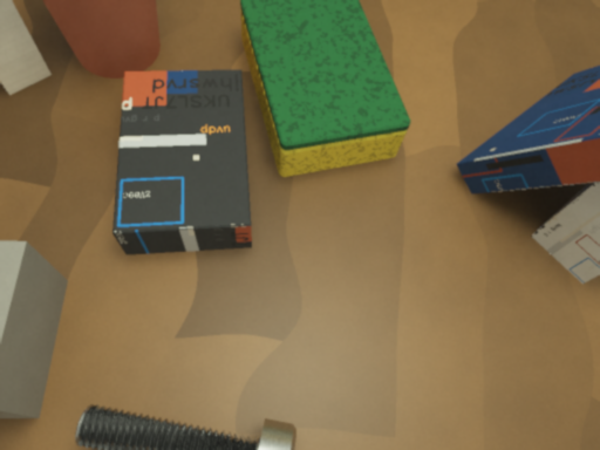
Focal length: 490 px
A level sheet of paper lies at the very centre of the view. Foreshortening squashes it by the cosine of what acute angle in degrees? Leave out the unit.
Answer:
26
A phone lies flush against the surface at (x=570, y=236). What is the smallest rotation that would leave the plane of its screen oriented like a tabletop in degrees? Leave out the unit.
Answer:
90
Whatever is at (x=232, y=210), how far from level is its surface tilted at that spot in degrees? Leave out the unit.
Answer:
0
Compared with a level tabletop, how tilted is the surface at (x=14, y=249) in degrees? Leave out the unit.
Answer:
0
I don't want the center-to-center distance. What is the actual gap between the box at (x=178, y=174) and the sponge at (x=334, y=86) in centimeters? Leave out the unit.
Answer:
0.9
